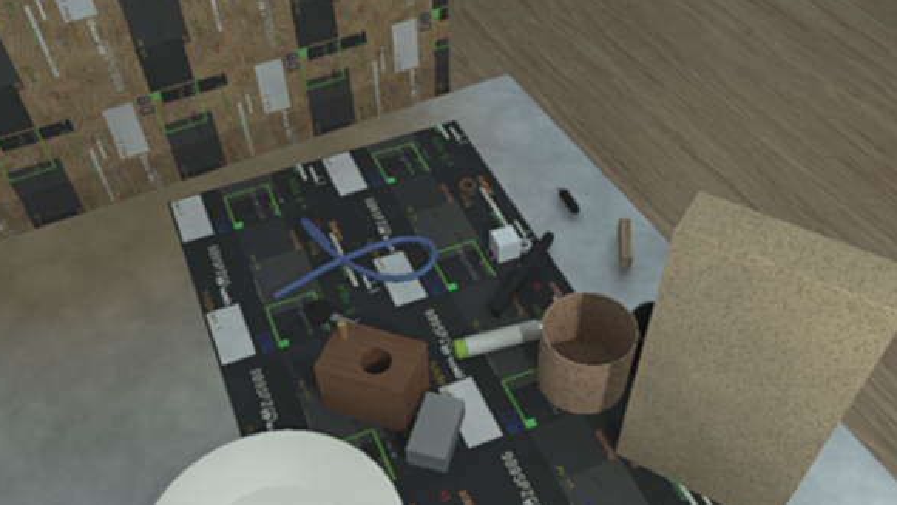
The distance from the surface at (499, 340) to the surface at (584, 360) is 73 millimetres.
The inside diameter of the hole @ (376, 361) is 24 millimetres.
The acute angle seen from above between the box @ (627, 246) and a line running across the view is 84 degrees.
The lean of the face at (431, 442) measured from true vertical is 90 degrees.
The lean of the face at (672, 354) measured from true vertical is 0 degrees.
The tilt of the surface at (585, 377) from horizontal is 90 degrees.
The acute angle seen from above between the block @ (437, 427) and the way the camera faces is 17 degrees.
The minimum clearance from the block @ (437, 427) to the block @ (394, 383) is 6 millimetres.
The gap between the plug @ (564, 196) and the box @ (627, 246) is 40 millimetres.
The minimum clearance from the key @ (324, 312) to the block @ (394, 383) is 33 millimetres.
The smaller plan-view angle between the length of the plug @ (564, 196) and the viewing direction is 20 degrees.
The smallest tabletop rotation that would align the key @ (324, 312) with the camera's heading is 59 degrees.
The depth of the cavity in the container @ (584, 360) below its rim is 63 millimetres.
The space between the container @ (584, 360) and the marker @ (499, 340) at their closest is 12 millimetres.
